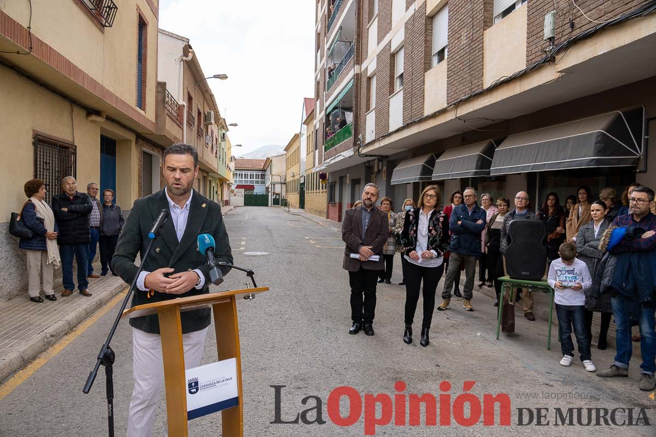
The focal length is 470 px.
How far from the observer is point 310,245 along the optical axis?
1645cm

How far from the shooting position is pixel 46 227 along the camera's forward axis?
22.5ft

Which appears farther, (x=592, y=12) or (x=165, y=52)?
(x=165, y=52)

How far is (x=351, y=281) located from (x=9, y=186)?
5.40 meters

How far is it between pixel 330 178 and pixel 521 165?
24.5m

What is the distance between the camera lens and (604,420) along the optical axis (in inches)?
146

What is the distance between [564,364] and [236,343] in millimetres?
3980

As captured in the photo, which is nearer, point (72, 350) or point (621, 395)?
point (621, 395)

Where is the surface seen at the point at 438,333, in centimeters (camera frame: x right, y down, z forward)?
(144, 150, 607)

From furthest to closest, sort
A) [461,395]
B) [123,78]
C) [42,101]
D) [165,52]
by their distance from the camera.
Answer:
1. [165,52]
2. [123,78]
3. [42,101]
4. [461,395]

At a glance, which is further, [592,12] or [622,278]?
[592,12]

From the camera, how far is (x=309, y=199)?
44.4m

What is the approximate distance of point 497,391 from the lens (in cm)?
418

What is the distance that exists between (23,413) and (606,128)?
7.87 metres

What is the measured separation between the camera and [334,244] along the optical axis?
17.3 meters

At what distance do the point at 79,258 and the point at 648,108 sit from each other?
29.5 feet

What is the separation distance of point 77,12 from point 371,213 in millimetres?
6620

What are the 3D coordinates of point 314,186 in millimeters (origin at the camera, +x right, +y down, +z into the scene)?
(-1170, -2793, 40750)

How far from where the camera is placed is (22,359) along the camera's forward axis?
462 centimetres

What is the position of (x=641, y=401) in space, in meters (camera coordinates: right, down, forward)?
(2.74, 1.60, 4.08)

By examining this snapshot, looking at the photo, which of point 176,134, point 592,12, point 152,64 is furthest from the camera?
point 176,134

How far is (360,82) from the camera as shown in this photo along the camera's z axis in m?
20.9

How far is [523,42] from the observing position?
8.45 m
